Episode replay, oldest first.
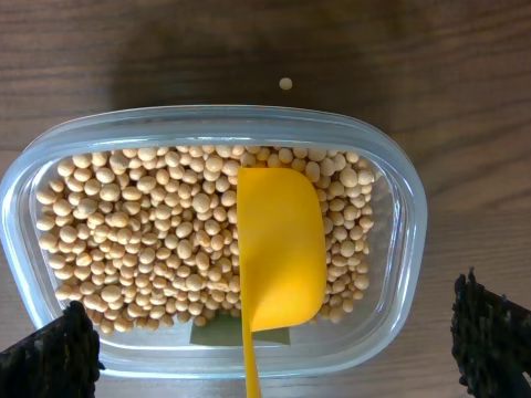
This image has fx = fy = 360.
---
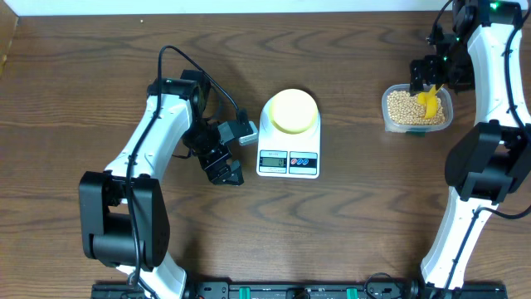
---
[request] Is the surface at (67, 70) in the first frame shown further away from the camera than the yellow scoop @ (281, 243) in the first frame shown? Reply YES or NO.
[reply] YES
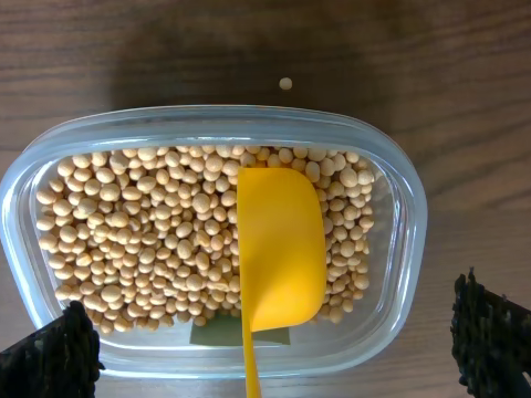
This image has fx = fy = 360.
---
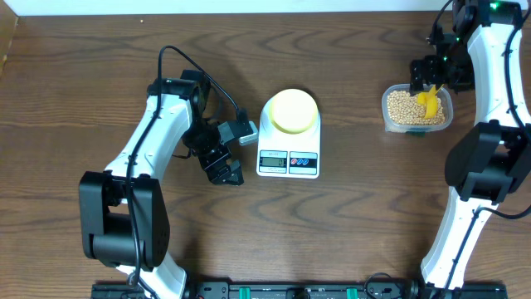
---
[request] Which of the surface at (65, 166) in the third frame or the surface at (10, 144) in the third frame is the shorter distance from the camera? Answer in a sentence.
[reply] Looking at the surface at (65, 166) in the third frame and the surface at (10, 144) in the third frame, what sits nearer the lens is the surface at (65, 166) in the third frame.
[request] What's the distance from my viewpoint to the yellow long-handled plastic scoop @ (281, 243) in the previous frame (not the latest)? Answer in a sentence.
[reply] The distance between the lens and the yellow long-handled plastic scoop @ (281, 243) in the previous frame (not the latest) is 0.133 m.
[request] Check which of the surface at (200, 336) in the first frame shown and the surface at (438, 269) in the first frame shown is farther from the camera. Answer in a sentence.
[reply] Checking the surface at (200, 336) in the first frame shown against the surface at (438, 269) in the first frame shown, the farther from the camera turns out to be the surface at (438, 269) in the first frame shown.
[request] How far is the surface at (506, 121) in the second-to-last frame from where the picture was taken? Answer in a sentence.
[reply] The depth of the surface at (506, 121) in the second-to-last frame is 0.190 m.
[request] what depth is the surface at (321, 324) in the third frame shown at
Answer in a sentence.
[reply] The range from the camera to the surface at (321, 324) in the third frame shown is 0.173 m.
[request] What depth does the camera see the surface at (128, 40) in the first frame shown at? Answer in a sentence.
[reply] The depth of the surface at (128, 40) in the first frame shown is 0.170 m.
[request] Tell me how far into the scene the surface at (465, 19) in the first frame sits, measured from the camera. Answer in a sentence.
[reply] Relative to the camera, the surface at (465, 19) in the first frame sits at a depth of 0.169 m.
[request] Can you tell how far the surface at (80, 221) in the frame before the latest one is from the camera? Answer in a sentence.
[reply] The camera sees the surface at (80, 221) in the frame before the latest one at a depth of 0.143 m.
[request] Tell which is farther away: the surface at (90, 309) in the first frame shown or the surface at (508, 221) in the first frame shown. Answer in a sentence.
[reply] Of the surface at (90, 309) in the first frame shown and the surface at (508, 221) in the first frame shown, the camera is farther from the surface at (508, 221) in the first frame shown.
